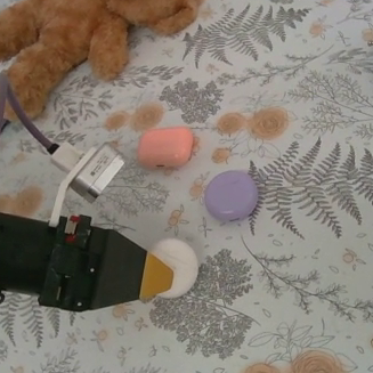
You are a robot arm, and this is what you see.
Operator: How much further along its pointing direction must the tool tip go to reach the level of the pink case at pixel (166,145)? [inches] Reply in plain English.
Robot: 14.0 in from the fingertips.
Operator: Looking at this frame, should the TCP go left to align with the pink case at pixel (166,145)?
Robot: Yes.
